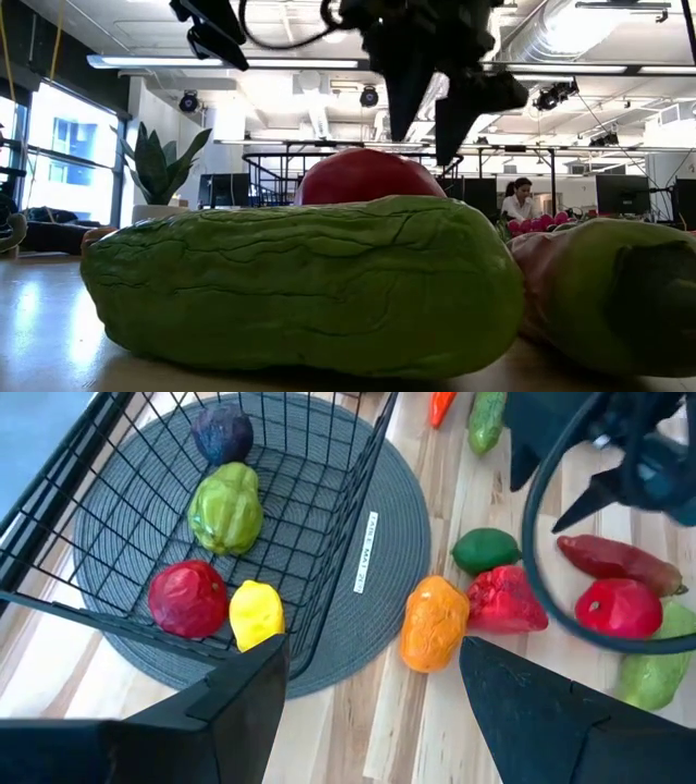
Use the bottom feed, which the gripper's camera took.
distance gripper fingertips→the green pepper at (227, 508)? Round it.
Looks like 26 centimeters.
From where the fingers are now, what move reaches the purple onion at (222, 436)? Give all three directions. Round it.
14 centimeters left, 8 centimeters up and 28 centimeters forward to reach the purple onion at (222, 436).
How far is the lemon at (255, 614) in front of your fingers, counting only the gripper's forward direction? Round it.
That'd be 18 centimeters.
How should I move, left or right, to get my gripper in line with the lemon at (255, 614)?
For the lemon at (255, 614), it's left.
